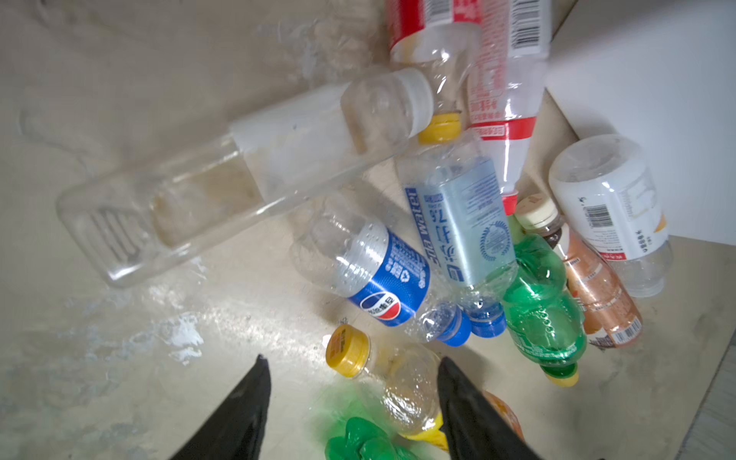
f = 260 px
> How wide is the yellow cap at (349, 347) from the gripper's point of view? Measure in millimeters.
29mm.
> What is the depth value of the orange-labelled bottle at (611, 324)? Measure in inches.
9.6in.
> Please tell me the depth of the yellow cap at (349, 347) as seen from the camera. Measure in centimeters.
17.5cm.
